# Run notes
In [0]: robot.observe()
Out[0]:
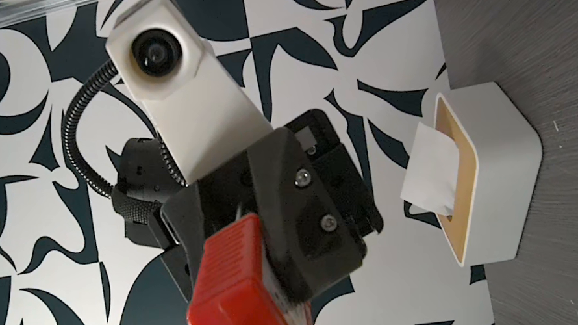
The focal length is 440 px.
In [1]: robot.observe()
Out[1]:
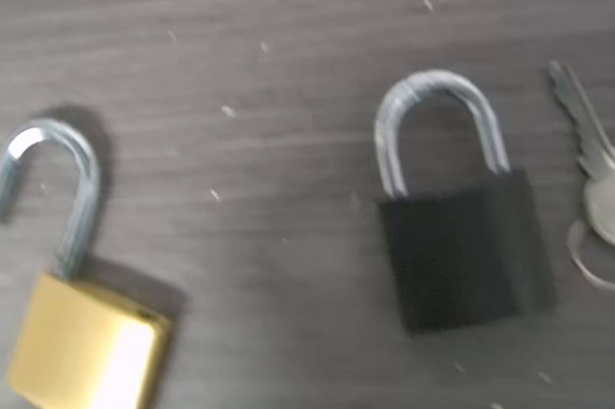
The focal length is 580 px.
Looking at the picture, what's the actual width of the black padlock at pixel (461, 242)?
3.1 cm
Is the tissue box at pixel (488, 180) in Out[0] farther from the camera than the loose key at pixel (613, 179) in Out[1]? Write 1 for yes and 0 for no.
1
